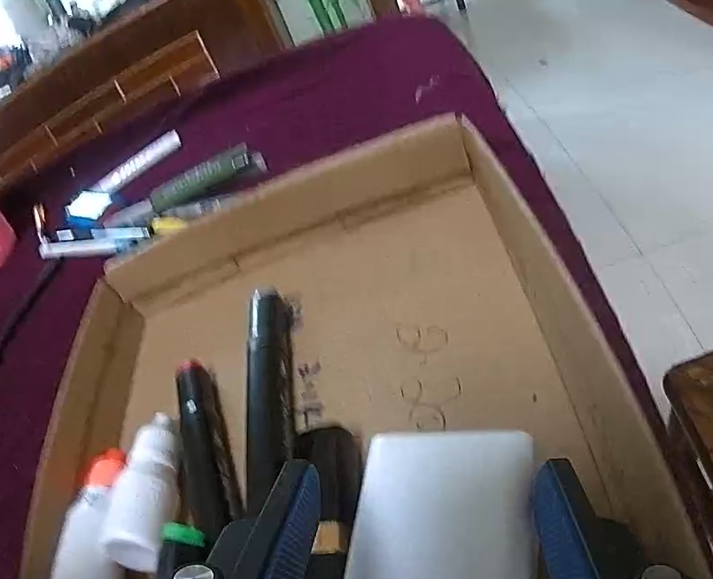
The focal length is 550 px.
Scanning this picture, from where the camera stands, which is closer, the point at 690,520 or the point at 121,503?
the point at 690,520

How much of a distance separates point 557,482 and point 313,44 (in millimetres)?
532

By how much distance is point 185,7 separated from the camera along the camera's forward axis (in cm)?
98.4

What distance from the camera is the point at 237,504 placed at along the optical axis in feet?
0.58

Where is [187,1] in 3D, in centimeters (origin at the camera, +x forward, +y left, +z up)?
(97.6, 36.1, 59.6)

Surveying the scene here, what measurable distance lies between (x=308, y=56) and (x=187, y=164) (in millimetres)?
178

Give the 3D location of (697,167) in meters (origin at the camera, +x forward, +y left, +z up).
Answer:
(1.293, -0.946, 0.367)

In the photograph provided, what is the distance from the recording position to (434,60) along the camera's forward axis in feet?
1.32

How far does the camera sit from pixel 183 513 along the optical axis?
18.6 cm

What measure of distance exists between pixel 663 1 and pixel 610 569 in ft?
9.85

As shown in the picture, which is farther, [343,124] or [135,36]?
[135,36]

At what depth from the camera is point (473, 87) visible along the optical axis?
350 mm

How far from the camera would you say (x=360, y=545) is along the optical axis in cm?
12.0

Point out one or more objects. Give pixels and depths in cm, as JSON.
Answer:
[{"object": "cardboard box", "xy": [530, 234], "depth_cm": 16.9}, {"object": "white adapter", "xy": [437, 545], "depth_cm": 11.3}]

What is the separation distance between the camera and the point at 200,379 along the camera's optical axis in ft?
0.72

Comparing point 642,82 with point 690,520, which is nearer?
point 690,520

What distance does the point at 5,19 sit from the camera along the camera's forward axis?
1.04 meters

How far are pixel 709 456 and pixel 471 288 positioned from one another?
0.31 meters
